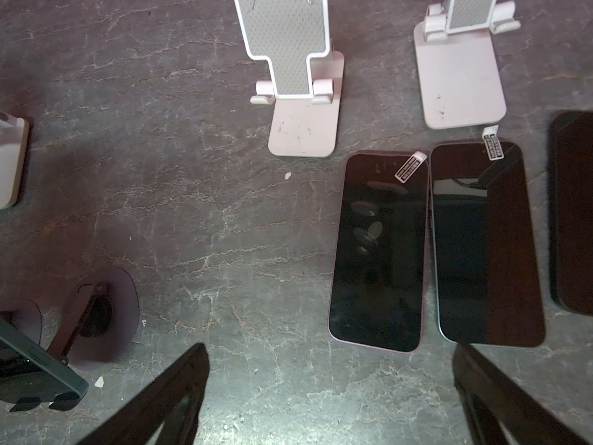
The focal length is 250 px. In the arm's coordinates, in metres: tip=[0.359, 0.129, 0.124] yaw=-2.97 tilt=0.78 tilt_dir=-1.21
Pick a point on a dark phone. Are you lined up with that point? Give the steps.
Dark phone: at (379, 269)
Spot straight below the gripper: (352, 330)
Offset right in the image ≈ 0.022 m
Offset up in the image ≈ 0.043 m
Image right, in the arm's axes = (cos(yaw), sin(yaw)) = (cos(-2.97), sin(-2.97)) = (-0.985, -0.171)
Image up, in the arm's axes = (-sin(yaw), cos(yaw)) = (0.171, -0.985)
Move = offset right * image right + offset up * image up = 0.022 * (-0.985, -0.171) + 0.043 * (0.171, -0.985) = (-0.014, -0.046) m
New position = tip + move = (0.359, 0.129) + (-0.014, -0.046) = (0.345, 0.083) m
Length of the move = sqrt((-0.014)^2 + (-0.046)^2) = 0.048 m
Lined up (within 0.02 m)? 0.048 >= 0.02, so no
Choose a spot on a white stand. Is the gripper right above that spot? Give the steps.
White stand: at (458, 71)
Spot straight below the gripper: (352, 330)
Offset right in the image ≈ 0.102 m
Offset up in the image ≈ 0.207 m
Image right, in the arm's axes = (cos(yaw), sin(yaw)) = (cos(-2.97), sin(-2.97)) = (-0.985, -0.171)
Image up, in the arm's axes = (-sin(yaw), cos(yaw)) = (0.171, -0.985)
Move = offset right * image right + offset up * image up = 0.102 * (-0.985, -0.171) + 0.207 * (0.171, -0.985) = (-0.065, -0.221) m
New position = tip + move = (0.359, 0.129) + (-0.065, -0.221) = (0.294, -0.092) m
Length of the move = sqrt((-0.065)^2 + (-0.221)^2) = 0.230 m
Lined up (within 0.02 m)? 0.230 >= 0.02, so no
